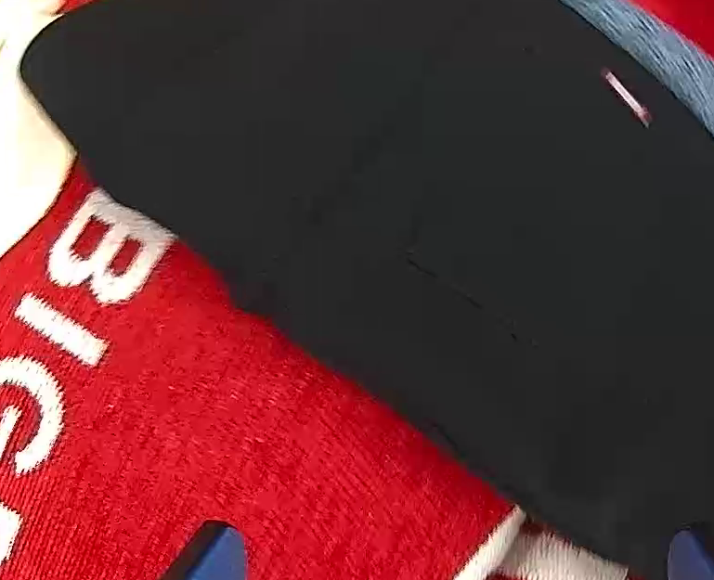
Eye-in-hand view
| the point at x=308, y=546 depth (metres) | 0.151 |
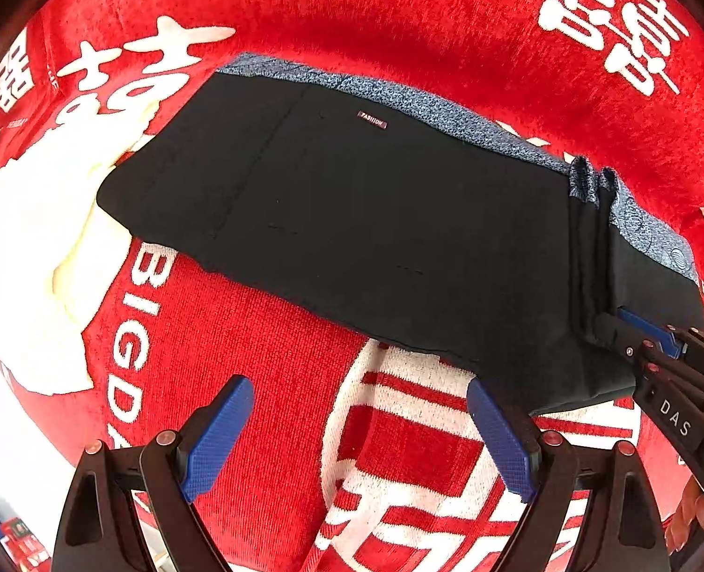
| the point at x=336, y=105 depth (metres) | 0.181 |
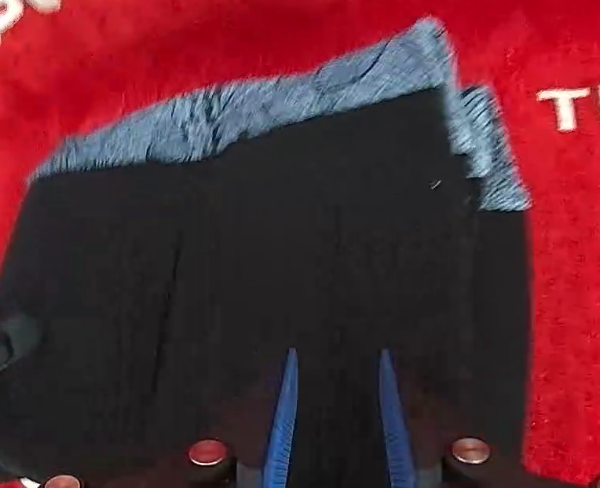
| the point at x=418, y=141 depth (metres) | 0.151 |
